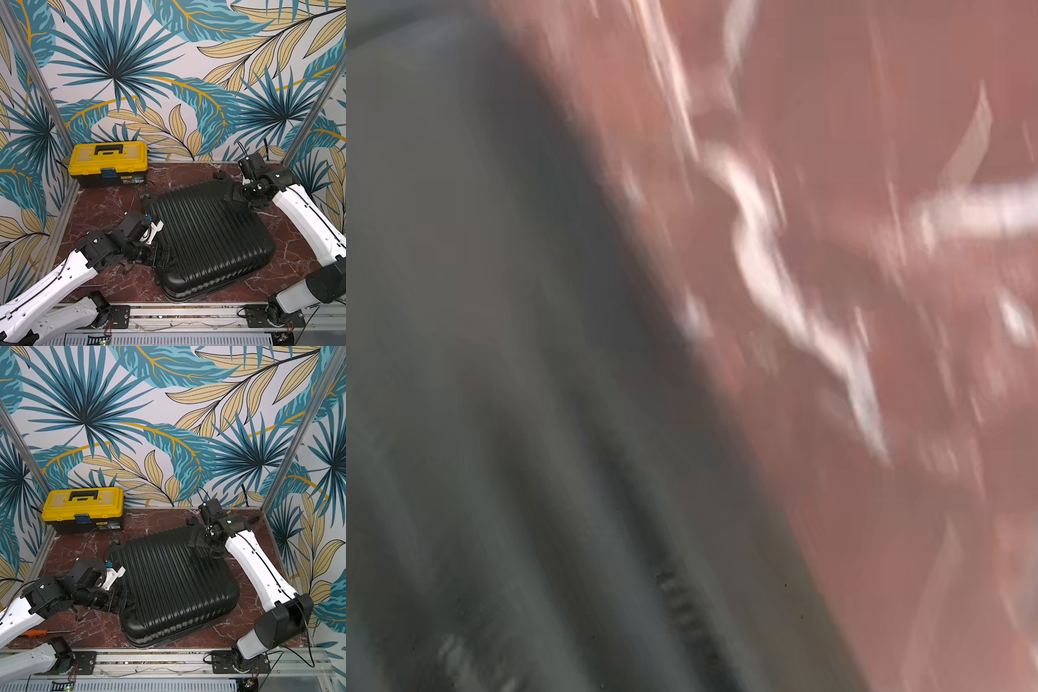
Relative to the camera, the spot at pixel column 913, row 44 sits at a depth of 33 centimetres.
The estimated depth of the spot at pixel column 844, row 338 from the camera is 32 centimetres.
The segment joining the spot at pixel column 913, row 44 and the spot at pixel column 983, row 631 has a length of 19 centimetres.
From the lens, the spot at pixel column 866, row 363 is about 32 centimetres away.
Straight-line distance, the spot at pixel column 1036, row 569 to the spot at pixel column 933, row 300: 9 centimetres.
